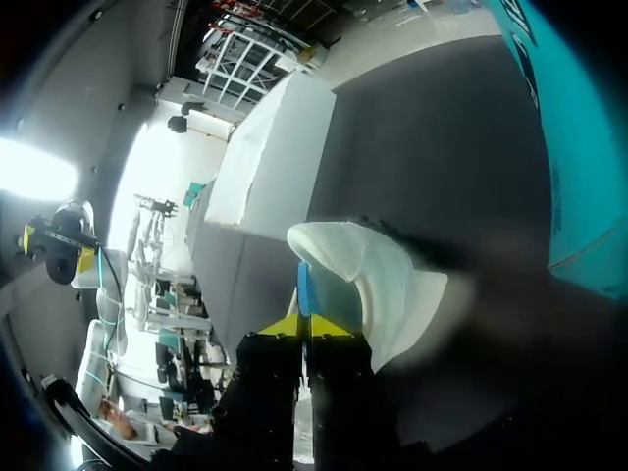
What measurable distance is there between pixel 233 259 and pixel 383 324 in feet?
1.781

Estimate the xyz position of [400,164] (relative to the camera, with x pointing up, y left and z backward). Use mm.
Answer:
(79, -100, -196)

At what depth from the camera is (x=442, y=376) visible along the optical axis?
11.3 centimetres

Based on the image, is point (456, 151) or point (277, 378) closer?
point (277, 378)

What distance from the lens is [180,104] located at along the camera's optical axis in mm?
3364

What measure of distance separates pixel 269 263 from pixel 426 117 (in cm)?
34.4

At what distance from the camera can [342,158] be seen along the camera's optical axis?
0.277 m

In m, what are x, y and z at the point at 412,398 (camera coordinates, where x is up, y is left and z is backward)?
(-0.143, -0.094, -0.124)

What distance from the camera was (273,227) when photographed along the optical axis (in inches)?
11.29

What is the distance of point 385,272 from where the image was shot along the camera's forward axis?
0.331 ft

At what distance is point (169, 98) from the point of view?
317.5 centimetres

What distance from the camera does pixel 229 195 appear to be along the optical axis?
0.563m

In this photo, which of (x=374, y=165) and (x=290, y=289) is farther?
(x=290, y=289)

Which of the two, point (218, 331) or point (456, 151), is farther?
point (218, 331)

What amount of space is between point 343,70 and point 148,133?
413.8 centimetres

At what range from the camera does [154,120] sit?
3.132 m

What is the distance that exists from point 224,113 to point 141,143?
6.796 ft
